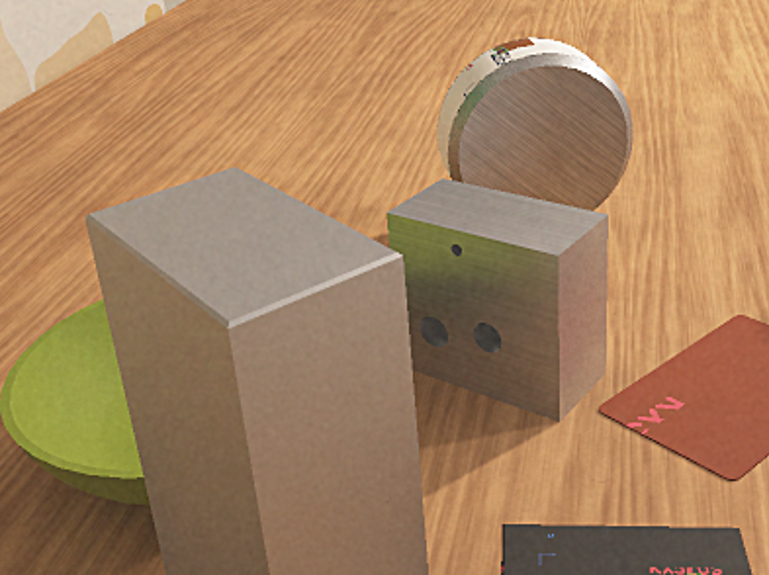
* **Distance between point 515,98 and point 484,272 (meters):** 0.125
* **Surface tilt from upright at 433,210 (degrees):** 90
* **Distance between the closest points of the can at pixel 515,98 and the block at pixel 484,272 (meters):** 0.068
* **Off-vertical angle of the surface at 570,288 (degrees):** 0
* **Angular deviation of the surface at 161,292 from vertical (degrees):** 1
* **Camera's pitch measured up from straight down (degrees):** 61
